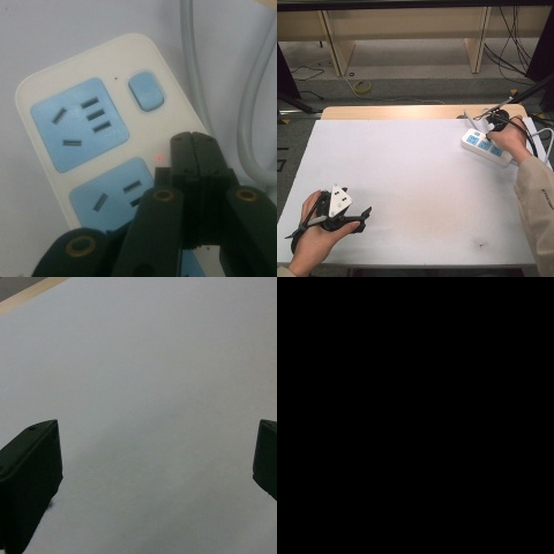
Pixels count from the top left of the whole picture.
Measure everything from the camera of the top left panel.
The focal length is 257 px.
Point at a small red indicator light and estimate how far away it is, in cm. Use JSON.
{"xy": [159, 156], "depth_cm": 11.0}
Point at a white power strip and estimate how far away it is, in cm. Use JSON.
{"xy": [97, 137], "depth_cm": 11.3}
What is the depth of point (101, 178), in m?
0.109
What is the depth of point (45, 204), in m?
0.135
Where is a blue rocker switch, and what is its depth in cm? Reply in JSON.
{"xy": [146, 91], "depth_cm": 11.5}
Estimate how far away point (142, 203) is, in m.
0.068
